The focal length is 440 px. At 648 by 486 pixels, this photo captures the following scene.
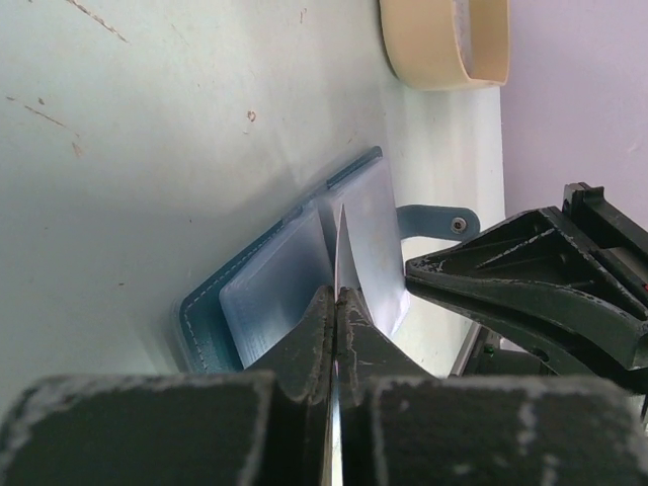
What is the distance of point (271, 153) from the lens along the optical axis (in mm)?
167

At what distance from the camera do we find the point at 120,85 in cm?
11.4

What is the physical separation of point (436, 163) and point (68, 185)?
0.944 feet

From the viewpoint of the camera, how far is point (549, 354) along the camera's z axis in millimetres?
201

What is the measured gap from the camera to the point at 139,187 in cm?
11.9

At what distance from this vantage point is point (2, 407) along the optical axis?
9.3 cm

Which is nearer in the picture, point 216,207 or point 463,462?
point 463,462

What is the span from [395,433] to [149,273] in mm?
106

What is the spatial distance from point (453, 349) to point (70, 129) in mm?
372

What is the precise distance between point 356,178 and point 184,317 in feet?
0.343

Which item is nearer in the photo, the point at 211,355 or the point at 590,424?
the point at 590,424

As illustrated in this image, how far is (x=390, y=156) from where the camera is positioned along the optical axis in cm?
26.4

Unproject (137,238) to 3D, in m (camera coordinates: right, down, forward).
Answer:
(-0.050, -0.001, 0.119)

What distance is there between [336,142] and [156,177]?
10.4 centimetres

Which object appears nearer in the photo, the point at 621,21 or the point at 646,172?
the point at 621,21

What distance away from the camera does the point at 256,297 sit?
0.132 m

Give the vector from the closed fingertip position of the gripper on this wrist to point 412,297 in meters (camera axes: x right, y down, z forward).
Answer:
(0.058, 0.019, 0.153)

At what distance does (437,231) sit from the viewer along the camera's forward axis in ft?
0.827

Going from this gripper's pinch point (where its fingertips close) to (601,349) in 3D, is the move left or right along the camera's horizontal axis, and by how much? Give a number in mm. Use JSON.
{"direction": "right", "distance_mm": 114}

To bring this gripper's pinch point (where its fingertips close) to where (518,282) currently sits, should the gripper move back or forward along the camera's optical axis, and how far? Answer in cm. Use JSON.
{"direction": "forward", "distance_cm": 4.8}

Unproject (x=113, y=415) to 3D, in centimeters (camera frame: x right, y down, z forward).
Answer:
(-1.5, 1.3, 3.2)

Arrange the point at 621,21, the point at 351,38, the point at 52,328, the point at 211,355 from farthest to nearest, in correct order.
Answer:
1. the point at 621,21
2. the point at 351,38
3. the point at 211,355
4. the point at 52,328

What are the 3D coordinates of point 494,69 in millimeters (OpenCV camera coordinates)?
(146, -149, 365)

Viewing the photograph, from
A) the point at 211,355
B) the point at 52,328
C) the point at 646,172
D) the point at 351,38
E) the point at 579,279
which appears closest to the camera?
the point at 52,328

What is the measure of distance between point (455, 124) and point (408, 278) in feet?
0.676

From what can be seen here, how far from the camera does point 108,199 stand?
112mm

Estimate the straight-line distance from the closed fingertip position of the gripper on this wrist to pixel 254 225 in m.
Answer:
0.040
